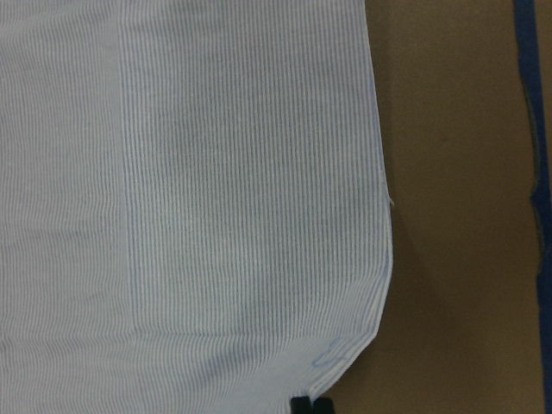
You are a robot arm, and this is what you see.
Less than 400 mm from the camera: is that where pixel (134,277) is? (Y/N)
Y
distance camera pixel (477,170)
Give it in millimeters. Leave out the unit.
208
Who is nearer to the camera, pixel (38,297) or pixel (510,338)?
pixel (510,338)
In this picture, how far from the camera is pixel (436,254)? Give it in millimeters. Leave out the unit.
213
